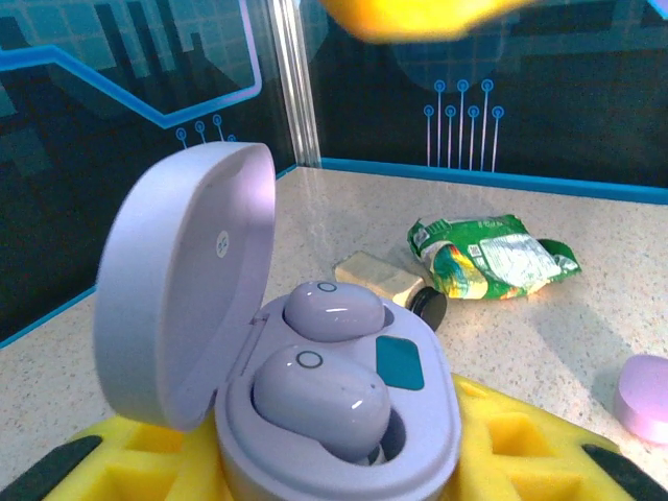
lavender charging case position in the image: (344, 439)
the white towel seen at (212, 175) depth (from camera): not in the image
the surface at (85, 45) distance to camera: 47.2cm
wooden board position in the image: no wooden board in this image
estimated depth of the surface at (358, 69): 69.9cm
